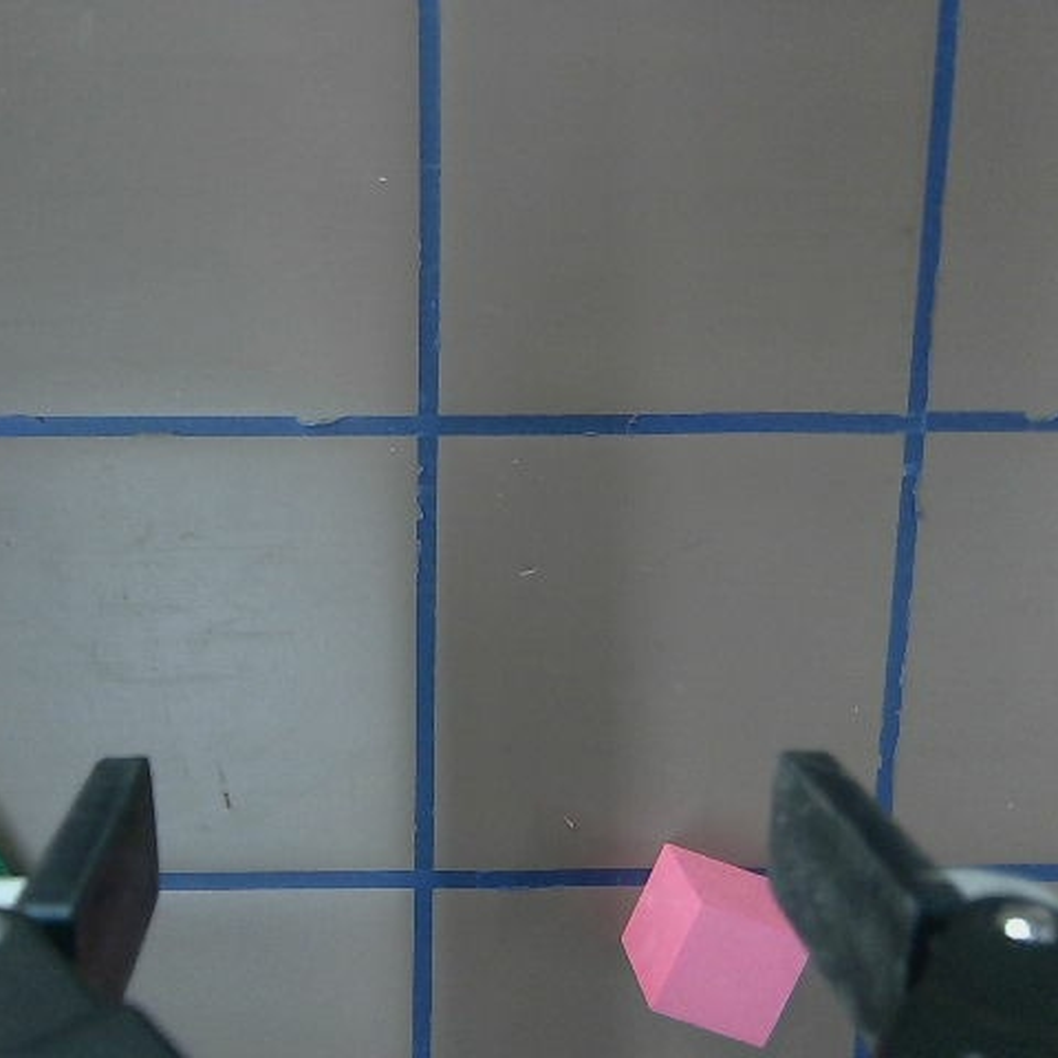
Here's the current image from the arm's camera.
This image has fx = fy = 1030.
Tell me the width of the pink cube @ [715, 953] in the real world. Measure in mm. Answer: 80mm.
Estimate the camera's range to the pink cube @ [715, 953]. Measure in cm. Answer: 47.4cm.
